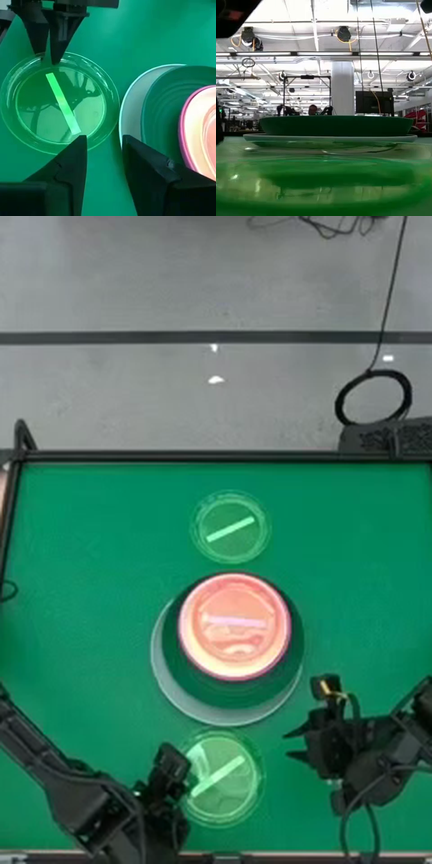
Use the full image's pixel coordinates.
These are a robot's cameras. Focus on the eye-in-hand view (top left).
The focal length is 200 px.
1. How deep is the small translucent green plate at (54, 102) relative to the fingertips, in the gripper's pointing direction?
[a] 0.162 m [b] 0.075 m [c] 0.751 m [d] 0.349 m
a
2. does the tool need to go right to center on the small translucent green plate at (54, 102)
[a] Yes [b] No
b
